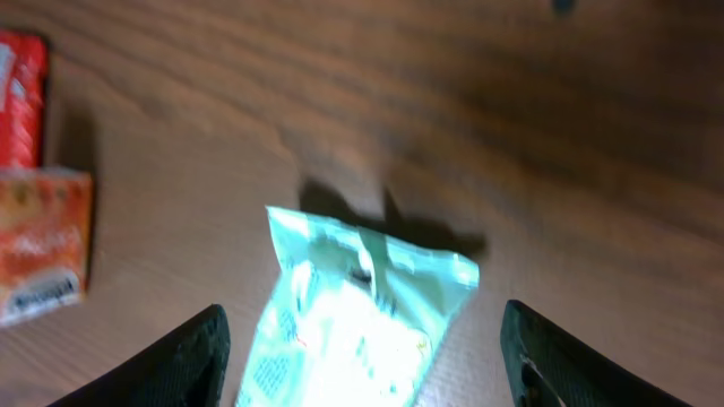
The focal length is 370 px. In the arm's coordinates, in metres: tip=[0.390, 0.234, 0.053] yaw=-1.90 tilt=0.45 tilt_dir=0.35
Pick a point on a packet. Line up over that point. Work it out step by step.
Packet: at (370, 295)
Spot straight below the gripper: (390, 290)
Gap right in the image ~ -0.007 m
Gap up in the image ~ -0.002 m
Image right, in the arm's axes = (cos(yaw), sin(yaw)) = (cos(-1.90), sin(-1.90)) = (-0.323, -0.946)
Image up, in the arm's axes = (-sin(yaw), cos(yaw)) = (0.946, -0.323)
Move = gap right * image right + gap up * image up = -0.007 * (-0.323, -0.946) + (-0.002) * (0.946, -0.323) = (0.000, 0.007) m
New position = tip + move = (0.390, 0.234) + (0.000, 0.007) = (0.390, 0.241) m
Distance to move = sqrt(0.000**2 + 0.007**2) = 0.007 m
Lined up already (within 0.02 m)? 0.007 < 0.02, so yes
